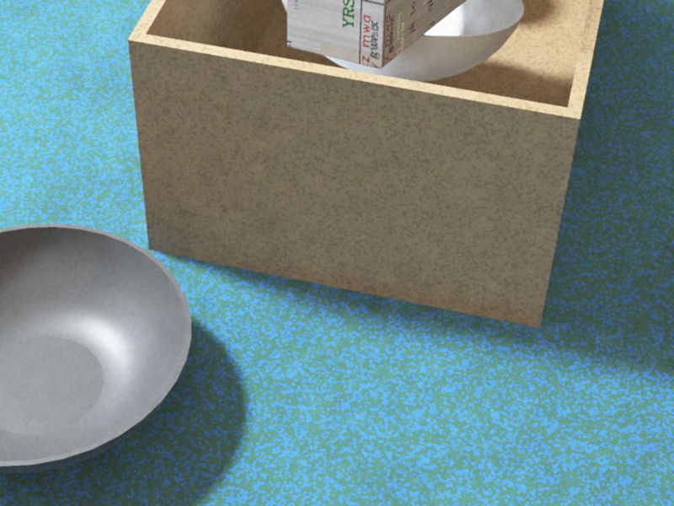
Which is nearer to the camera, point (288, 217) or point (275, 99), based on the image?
point (275, 99)

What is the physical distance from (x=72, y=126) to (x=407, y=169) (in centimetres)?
30.4

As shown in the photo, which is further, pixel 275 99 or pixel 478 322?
pixel 478 322

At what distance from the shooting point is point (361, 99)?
2.558ft

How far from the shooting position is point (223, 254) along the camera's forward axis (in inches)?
35.30

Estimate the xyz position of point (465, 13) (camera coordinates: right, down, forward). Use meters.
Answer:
(0.092, -0.172, 0.993)

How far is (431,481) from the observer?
78.6 cm

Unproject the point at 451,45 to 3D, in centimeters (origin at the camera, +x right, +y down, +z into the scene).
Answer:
(7.2, -13.2, 87.6)

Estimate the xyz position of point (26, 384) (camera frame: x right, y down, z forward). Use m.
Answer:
(-0.185, 0.079, 0.823)

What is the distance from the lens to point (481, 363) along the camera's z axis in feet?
2.79

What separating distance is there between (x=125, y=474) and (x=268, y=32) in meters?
0.42

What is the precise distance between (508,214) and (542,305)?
0.250 feet

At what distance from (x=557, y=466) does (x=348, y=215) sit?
0.641 ft

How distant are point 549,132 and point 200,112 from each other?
20.6cm

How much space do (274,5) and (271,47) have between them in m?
0.05

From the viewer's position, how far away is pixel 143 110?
826mm

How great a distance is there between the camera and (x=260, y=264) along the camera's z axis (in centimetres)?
89.5

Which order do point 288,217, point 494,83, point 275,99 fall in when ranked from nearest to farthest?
point 275,99 → point 288,217 → point 494,83

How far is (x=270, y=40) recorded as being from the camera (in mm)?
1072

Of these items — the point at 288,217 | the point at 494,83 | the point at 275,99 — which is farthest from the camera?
the point at 494,83

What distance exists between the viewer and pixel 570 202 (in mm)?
954

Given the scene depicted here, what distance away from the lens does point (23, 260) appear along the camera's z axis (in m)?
0.86
